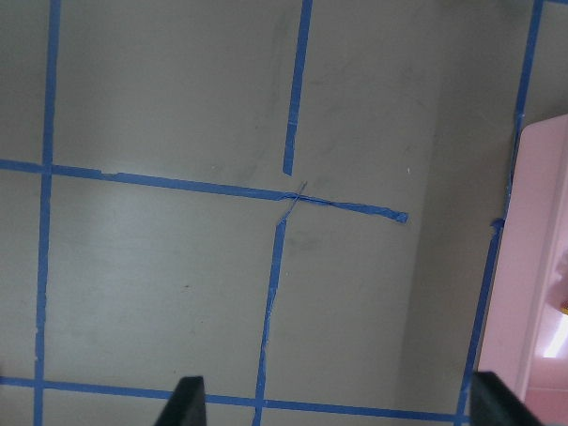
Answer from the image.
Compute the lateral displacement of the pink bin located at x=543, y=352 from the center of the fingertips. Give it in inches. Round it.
right: 11 inches
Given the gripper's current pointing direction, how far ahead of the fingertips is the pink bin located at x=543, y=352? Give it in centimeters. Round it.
34 centimeters
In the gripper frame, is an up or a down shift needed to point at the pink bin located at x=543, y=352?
down
